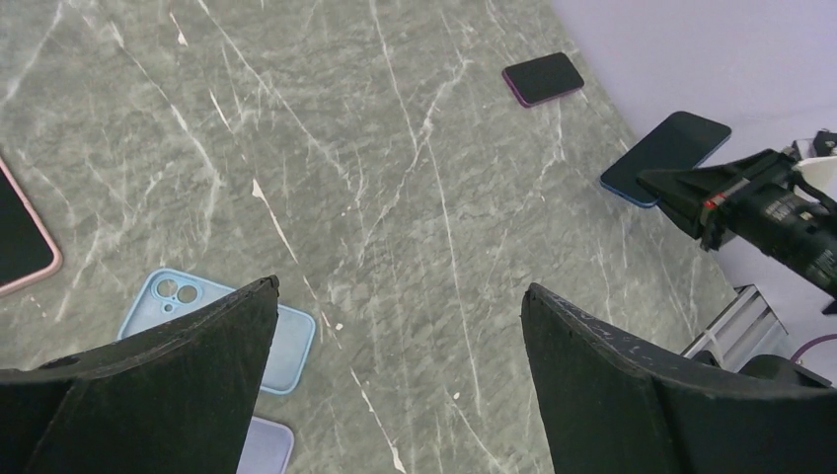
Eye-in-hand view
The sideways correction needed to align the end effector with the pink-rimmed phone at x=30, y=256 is 30.6 centimeters to the left.
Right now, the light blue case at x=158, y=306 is 31.2 centimeters from the gripper tips.
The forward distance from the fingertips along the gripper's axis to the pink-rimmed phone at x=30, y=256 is 12.0 centimeters.
